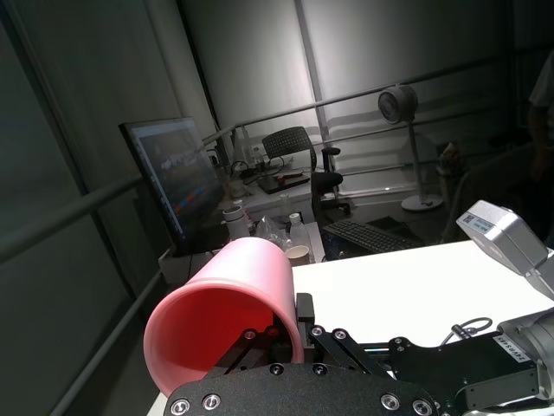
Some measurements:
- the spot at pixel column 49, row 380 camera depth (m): 0.9
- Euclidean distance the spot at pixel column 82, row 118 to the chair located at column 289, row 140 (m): 1.9
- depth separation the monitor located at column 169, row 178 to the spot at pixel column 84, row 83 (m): 0.4
